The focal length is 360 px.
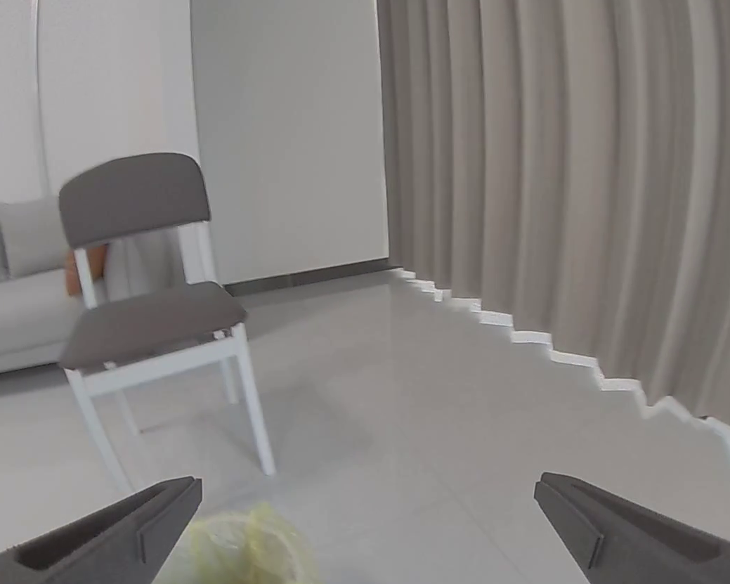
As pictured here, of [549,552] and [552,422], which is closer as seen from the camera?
[549,552]

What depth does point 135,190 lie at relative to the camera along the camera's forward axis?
841 millimetres

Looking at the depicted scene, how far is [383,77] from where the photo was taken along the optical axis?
7.118 ft

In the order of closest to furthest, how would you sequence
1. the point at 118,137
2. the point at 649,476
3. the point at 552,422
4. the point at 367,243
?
the point at 649,476, the point at 552,422, the point at 118,137, the point at 367,243

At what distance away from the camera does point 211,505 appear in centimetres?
74.7

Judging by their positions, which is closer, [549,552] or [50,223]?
[549,552]

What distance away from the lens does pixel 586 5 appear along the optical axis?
2.858ft

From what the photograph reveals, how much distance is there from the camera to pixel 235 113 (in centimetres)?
194.4

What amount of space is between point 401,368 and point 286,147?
5.008 ft

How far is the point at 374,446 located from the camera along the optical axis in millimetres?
929

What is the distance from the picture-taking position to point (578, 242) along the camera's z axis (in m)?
1.13

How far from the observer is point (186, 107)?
4.004 feet

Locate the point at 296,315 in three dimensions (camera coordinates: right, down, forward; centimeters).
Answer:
(-35.5, 12.3, 187.5)

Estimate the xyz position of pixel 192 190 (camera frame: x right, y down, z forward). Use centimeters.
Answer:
(-46.9, -28.0, 92.3)

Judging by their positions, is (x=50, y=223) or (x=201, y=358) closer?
(x=201, y=358)

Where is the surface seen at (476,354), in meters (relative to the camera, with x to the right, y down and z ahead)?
(0.428, 0.239, 1.359)

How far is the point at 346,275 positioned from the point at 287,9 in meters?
1.75

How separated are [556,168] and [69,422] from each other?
197.9 cm

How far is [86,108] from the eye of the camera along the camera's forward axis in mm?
1584

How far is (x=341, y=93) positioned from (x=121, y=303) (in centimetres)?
188.9

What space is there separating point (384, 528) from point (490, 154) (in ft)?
4.68

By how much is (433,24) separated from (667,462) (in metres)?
2.01

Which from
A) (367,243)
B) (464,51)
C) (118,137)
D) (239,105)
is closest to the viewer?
(464,51)
